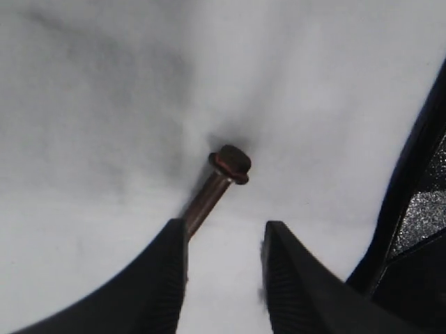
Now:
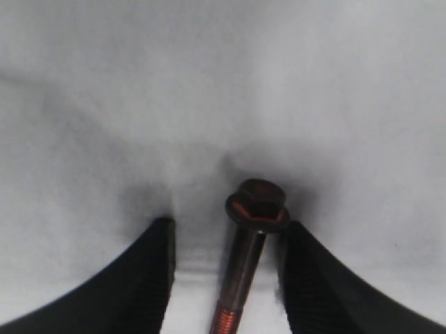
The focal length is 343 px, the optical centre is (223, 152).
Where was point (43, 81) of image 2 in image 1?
[98, 46]
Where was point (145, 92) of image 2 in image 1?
[168, 69]
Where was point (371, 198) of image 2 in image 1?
[299, 170]
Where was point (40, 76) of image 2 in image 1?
[96, 41]
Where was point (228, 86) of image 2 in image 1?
[225, 77]
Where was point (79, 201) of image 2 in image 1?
[101, 136]
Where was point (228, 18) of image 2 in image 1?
[235, 32]
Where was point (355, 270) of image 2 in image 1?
[280, 218]
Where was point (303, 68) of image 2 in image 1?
[275, 75]
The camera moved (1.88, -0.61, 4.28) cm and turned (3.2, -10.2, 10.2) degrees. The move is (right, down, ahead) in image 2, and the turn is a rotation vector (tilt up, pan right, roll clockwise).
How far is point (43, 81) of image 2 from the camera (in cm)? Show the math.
Match in image 1: (98, 46)
Lens distortion: small
Corrected for the turn = (98, 46) rotated by (-3.2, 10.2, -10.2) degrees = (151, 88)
Shift in x = 151 - 43 = 108 px
Pixels from centre = 151 - 223 = -72 px
Depth = (focal length * move right - pixels from centre * move ahead) / shift = (343 * 1.88 - (-72) * 4.28) / 108 = (644.84 - (-308.16)) / 108 = 953 / 108 = 8.8 cm
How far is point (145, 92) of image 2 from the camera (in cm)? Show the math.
Match in image 1: (168, 69)
Lens distortion: small
Corrected for the turn = (168, 69) rotated by (-3.2, 10.2, -10.2) degrees = (218, 95)
Shift in x = 218 - 145 = 73 px
Pixels from centre = 218 - 223 = -5 px
Depth = (focal length * move right - pixels from centre * move ahead) / shift = (343 * 1.88 - (-5) * 4.28) / 73 = (644.84 - (-21.4)) / 73 = 666.24 / 73 = 9.1 cm
